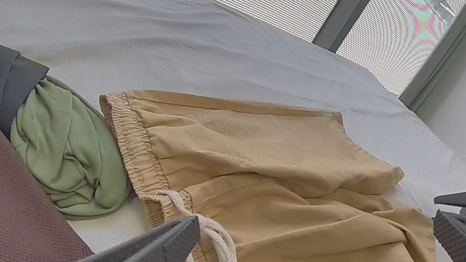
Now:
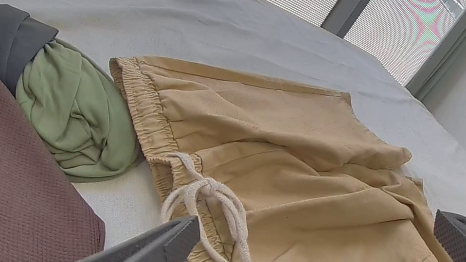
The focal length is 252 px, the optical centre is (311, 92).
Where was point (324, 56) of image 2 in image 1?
[315, 74]
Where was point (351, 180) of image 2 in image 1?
[341, 207]
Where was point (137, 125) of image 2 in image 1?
[128, 163]
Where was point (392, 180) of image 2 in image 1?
[384, 205]
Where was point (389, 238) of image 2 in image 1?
[381, 261]
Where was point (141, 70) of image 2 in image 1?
[131, 106]
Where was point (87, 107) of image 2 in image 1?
[79, 148]
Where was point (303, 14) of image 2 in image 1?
[296, 29]
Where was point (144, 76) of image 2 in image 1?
[133, 113]
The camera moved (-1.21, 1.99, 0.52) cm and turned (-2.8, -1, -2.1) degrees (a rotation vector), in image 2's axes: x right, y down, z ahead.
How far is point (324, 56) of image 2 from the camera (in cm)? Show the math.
Match in image 1: (315, 74)
Lens distortion: small
Without the rotation = (315, 74) rotated by (2.8, 1, 2.1) degrees = (320, 62)
Shift in y = 62 − 56 = 6 px, too small to triangulate
Estimated depth ≈ 87.9 cm
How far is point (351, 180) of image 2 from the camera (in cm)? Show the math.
Match in image 1: (341, 207)
Lens distortion: too large to triangulate
Estimated depth ≈ 27.5 cm
